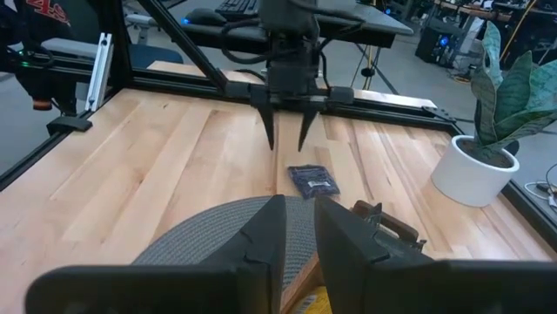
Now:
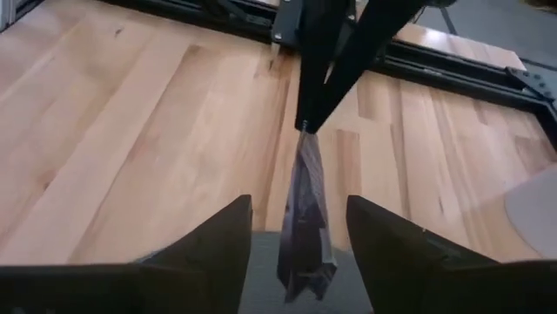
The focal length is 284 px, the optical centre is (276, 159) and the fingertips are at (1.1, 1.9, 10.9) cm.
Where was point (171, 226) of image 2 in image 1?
[219, 199]
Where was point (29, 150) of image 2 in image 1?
[126, 166]
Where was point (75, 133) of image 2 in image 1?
[151, 156]
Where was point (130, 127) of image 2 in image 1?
[183, 153]
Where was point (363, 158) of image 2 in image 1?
[333, 160]
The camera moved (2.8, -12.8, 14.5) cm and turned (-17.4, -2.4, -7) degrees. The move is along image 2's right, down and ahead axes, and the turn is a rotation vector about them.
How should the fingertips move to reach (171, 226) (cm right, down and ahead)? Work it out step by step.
In image 1: (219, 199)
Lens distortion: small
Corrected for the turn = (219, 199) rotated by (17.4, 2.4, 7) degrees = (232, 106)
Shift in y = 106 - 226 = -120 px
Pixels from centre = 106 - 159 = -53 px
Depth = (focal length · move down - pixels from centre · move ahead) / shift = (284 · (-12.8) - (-53) · 14.5) / (-120) = (-3635.2 - (-768.5)) / (-120) = -2866.7 / (-120) = 23.9 cm
Right of the camera = (x - centre x) · depth / focal length = (171 - 276) · 23.9 / 284 = -8.8 cm
Down from the camera = (y - centre y) · depth / focal length = (226 - 159) · 23.9 / 284 = 5.6 cm
From the fingertips = (right, down, depth) - fingertips = (-8.8, 5.6, 23.9) - (1.1, 1.9, 10.9) = (-9.9, 3.7, 13.0) cm
Between the fingers? no
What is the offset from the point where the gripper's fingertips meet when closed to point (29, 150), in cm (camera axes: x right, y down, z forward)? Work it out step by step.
In image 1: (126, 166)
Lens distortion: small
Corrected for the turn = (126, 166) rotated by (17.4, 2.4, 7) degrees = (140, 60)
Shift in x = 140 - 29 = 111 px
Pixels from centre = 140 - 276 = -136 px
Depth = (focal length · move right - pixels from centre · move ahead) / shift = (284 · 2.8 - (-136) · 14.5) / 111 = (795.2 - (-1972)) / 111 = 2767.2 / 111 = 24.9 cm
Right of the camera ≈ -22.0 cm
Down from the camera ≈ -0.8 cm
From the fingertips = (right, down, depth) - fingertips = (-22.0, -0.8, 24.9) - (1.1, 1.9, 10.9) = (-23.1, -2.7, 14.0) cm
Between the fingers? no
